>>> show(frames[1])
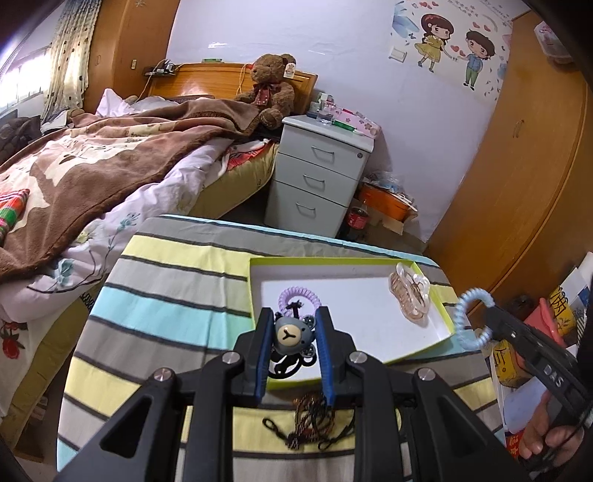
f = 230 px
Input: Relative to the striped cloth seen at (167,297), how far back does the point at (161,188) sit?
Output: ~24.0 cm.
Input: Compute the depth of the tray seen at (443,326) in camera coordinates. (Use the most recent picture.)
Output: ~28.0 cm.
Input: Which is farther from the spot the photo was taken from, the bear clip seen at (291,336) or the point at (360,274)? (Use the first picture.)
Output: The point at (360,274).
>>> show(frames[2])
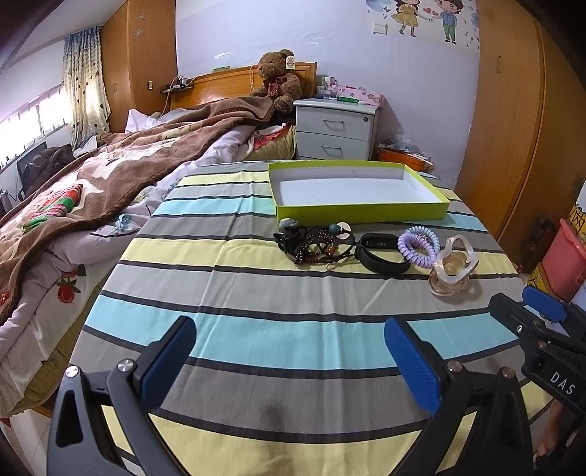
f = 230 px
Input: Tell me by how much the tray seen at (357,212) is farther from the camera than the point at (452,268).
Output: ~5.9 cm.
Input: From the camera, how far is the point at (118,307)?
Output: ~18.7 cm.
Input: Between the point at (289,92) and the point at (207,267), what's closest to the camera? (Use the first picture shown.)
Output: The point at (207,267).
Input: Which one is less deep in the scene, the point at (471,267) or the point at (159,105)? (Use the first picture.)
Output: The point at (471,267).
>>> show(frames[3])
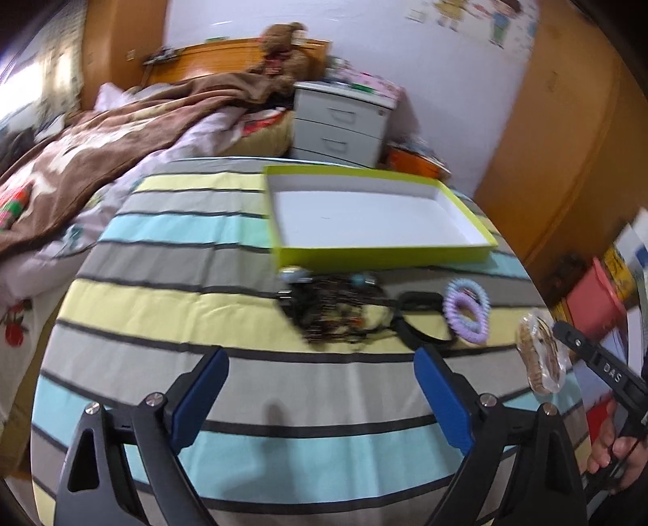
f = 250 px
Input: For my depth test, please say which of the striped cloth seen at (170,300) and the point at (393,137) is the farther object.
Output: The point at (393,137).
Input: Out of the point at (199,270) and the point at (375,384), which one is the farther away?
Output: The point at (199,270).
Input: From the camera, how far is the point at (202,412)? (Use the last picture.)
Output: ~7.8 cm.
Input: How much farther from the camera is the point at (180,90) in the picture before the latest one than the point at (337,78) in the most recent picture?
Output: 64.6 cm.
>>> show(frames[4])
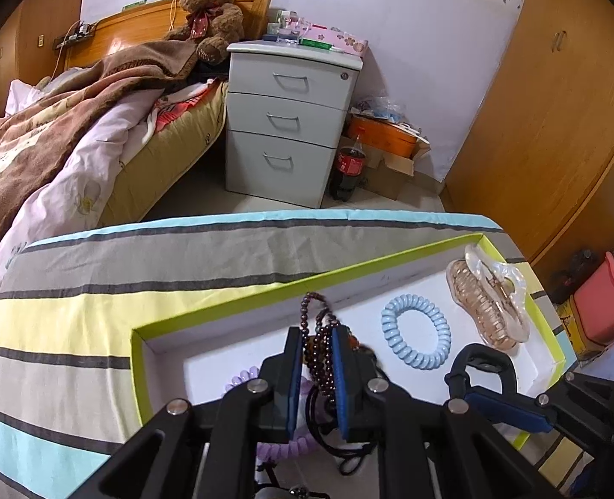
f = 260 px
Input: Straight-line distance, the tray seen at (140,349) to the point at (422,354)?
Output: ~16.0 cm.
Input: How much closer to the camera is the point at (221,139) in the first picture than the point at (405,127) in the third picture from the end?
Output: 38.4 cm.
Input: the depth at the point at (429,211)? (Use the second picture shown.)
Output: ~29.0 cm.
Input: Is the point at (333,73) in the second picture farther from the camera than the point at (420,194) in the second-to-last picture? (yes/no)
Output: Yes.
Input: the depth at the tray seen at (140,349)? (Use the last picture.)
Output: ~10.0 cm.
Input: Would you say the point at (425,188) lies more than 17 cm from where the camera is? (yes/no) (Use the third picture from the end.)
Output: Yes.
